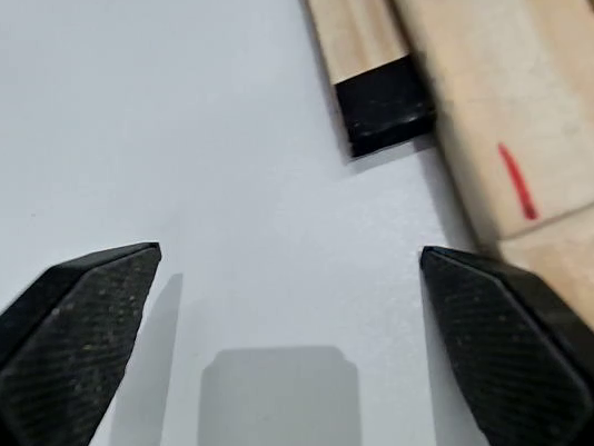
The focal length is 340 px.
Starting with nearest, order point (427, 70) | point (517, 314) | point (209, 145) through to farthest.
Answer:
point (517, 314), point (427, 70), point (209, 145)

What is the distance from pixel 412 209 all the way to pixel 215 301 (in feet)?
0.234

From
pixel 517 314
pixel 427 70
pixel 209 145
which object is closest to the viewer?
pixel 517 314

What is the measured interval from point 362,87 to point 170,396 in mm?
118

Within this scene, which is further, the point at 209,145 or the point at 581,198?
the point at 209,145

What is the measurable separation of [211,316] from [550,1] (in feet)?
0.449

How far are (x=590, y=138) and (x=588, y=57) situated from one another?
0.95 inches

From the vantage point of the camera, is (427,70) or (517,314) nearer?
(517,314)

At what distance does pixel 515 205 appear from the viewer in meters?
0.083

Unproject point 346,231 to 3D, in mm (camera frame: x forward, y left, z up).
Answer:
(110, -16, -3)

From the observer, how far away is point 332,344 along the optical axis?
0.328ft

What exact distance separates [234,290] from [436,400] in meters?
0.069

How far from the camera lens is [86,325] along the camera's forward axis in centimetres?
6.5

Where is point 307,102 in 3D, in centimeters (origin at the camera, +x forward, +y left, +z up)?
(12.7, -0.4, 4.4)

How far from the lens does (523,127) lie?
0.089 meters

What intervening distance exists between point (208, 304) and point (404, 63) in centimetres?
10.0

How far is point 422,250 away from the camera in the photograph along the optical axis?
102 millimetres

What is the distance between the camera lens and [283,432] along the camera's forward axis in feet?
0.312

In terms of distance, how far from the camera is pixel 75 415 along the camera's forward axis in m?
0.062

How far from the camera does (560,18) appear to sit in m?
0.096

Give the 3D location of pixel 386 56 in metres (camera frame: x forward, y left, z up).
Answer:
(0.113, -0.029, 0.053)

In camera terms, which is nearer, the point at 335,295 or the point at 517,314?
the point at 517,314

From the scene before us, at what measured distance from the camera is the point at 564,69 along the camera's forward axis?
0.299 feet
